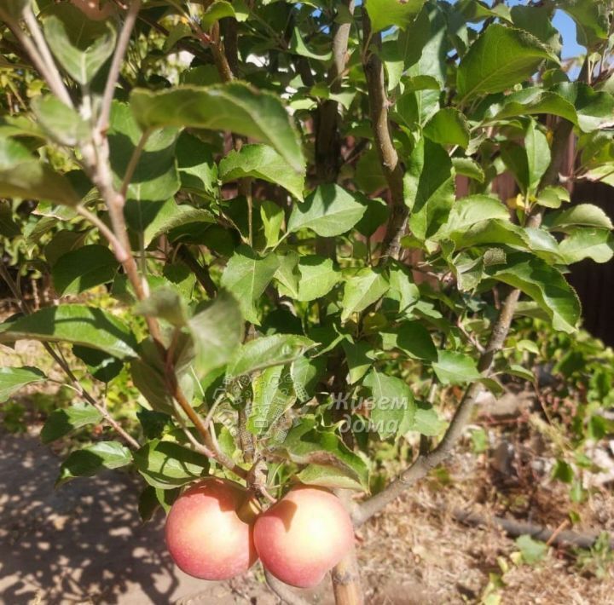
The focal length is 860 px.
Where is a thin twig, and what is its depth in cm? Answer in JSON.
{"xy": [46, 55], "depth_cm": 47.7}
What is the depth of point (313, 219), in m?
0.711
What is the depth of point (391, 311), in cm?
78.1
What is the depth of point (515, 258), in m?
0.716
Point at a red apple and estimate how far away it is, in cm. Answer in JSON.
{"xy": [212, 530], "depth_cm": 61.6}
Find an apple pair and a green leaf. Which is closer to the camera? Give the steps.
Apple pair: pixel (251, 533), depth ≈ 64.0 cm
Green leaf: pixel (223, 114), depth ≈ 44.6 cm
Depths: 44.6 < 64.0
Closer: green leaf
